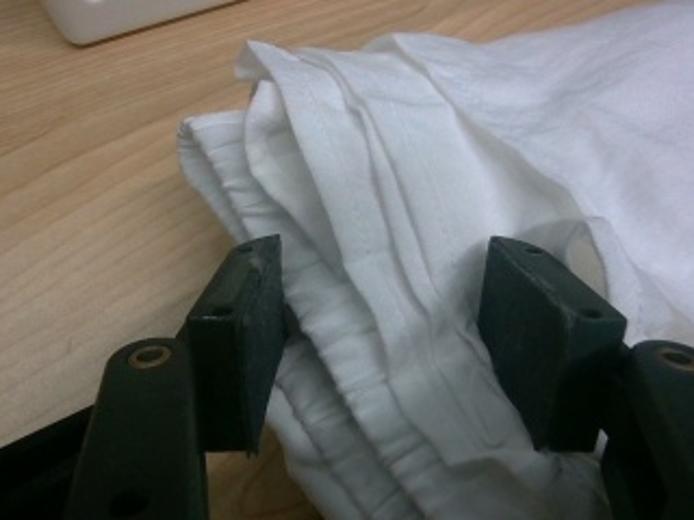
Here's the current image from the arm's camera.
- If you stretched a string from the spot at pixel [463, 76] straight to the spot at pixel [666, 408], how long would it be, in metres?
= 0.142
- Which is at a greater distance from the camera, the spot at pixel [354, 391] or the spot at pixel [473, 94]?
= spot at pixel [473, 94]
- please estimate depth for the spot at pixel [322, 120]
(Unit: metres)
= 0.113
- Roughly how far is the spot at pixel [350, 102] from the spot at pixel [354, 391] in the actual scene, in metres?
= 0.072
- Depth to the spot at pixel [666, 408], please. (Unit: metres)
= 0.059
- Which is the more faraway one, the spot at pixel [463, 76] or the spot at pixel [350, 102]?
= spot at pixel [463, 76]
